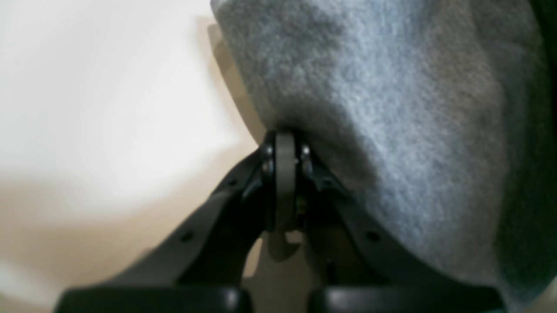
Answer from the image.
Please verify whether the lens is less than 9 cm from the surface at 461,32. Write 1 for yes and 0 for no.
0
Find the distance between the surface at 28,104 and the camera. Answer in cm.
10.1 cm.
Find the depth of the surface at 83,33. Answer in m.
0.108 m.
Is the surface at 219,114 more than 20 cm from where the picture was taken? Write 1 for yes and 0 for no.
0
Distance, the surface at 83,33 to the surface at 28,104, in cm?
3.9 cm.
